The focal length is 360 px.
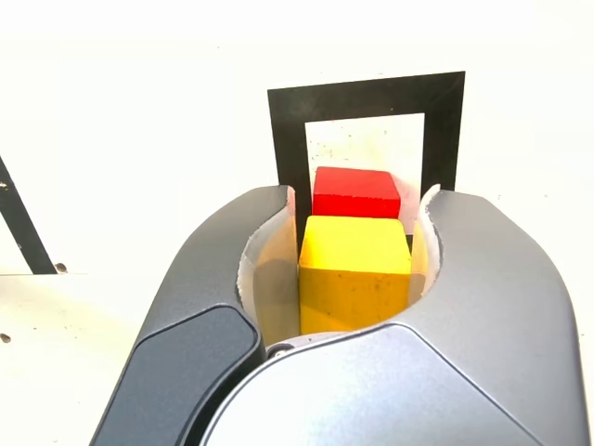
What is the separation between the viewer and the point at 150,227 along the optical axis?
23.1 cm

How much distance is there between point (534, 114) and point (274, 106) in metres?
0.131

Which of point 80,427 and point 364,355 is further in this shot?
point 80,427

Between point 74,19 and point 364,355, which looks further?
point 74,19

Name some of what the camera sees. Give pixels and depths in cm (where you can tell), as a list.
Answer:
- red cube (355, 193): 16.7 cm
- yellow cube (354, 278)

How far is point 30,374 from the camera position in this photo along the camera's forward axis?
31.3 cm

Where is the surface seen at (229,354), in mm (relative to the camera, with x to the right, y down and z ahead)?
(-11, 23, 64)

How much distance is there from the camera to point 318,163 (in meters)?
0.201

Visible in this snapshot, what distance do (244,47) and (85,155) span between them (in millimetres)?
115

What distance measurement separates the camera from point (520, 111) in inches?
7.03

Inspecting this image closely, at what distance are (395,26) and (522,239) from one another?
0.431 feet

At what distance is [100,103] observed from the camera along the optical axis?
0.652ft

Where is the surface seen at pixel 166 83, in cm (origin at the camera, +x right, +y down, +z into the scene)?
(-6.7, -7.4, 19.0)

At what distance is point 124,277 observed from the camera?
0.252 m

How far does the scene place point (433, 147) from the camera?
191 mm

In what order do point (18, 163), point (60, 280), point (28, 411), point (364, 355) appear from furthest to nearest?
1. point (28, 411)
2. point (60, 280)
3. point (18, 163)
4. point (364, 355)

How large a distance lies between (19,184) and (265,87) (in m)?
0.171

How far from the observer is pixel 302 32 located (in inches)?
6.81
